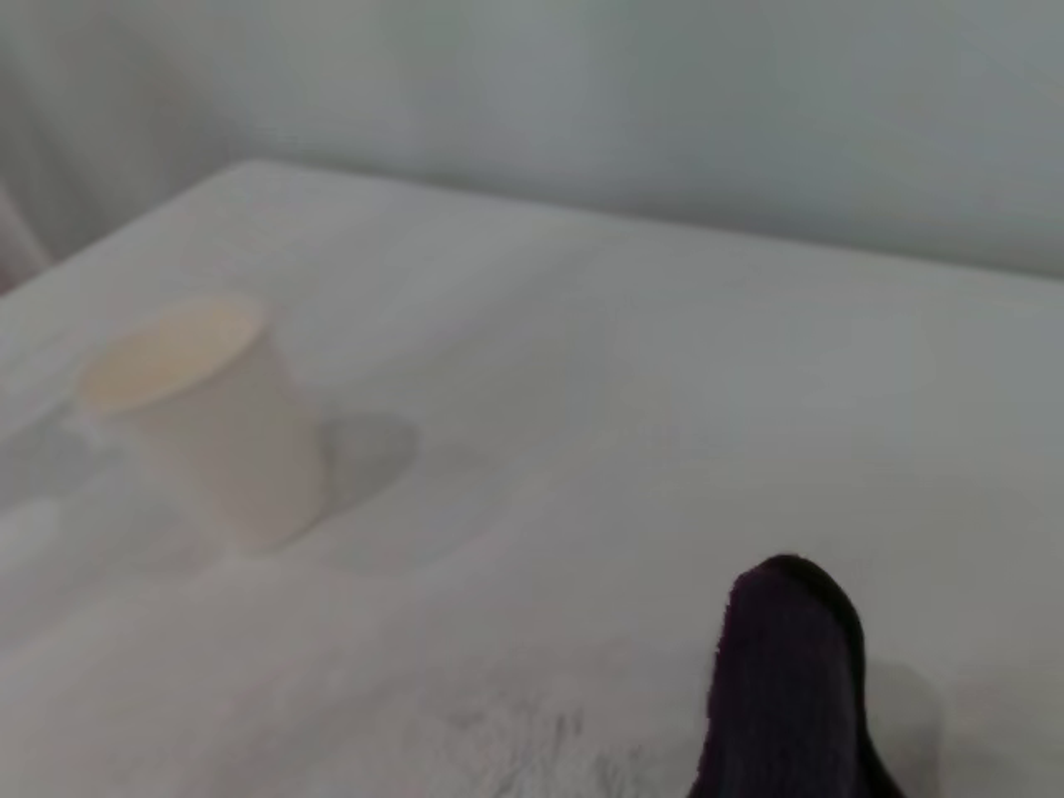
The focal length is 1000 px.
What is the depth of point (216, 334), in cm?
38.3
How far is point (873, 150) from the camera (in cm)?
42.5
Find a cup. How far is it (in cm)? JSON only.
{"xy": [193, 391], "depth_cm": 33.1}
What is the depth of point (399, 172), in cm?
65.2
